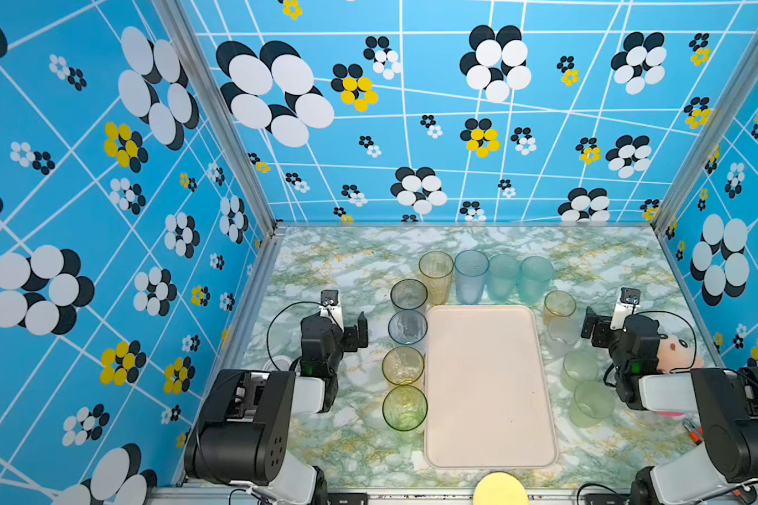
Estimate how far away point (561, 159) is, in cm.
110.4
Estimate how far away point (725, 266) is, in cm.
100.4
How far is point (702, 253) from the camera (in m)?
1.071
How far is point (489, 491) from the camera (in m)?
0.754
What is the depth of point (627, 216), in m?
1.250
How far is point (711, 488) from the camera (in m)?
0.534
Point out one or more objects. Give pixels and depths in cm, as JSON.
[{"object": "pale green glass", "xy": [591, 401], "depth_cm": 88.8}, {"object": "green glass left column", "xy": [405, 409], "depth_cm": 84.4}]
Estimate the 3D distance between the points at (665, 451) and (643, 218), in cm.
69.4
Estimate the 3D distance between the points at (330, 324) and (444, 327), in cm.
33.5
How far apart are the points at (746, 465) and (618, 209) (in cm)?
88.9
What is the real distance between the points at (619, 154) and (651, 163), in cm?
9.9
